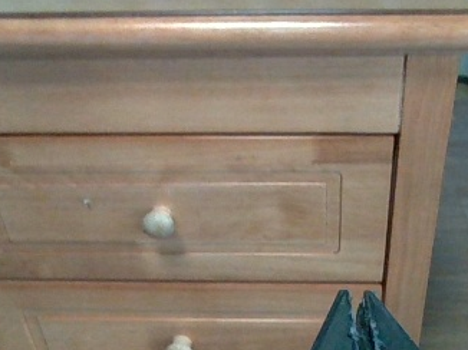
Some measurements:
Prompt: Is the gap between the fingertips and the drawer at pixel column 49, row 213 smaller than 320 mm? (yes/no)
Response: no

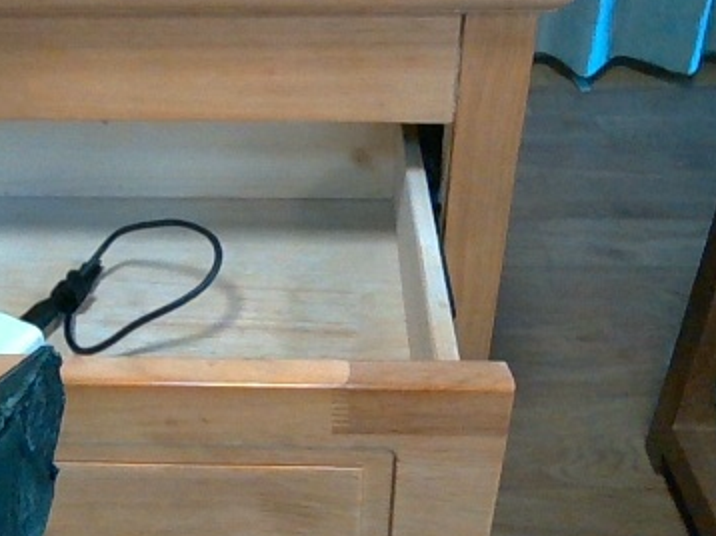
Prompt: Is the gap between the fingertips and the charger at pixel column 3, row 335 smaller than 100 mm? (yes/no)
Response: no

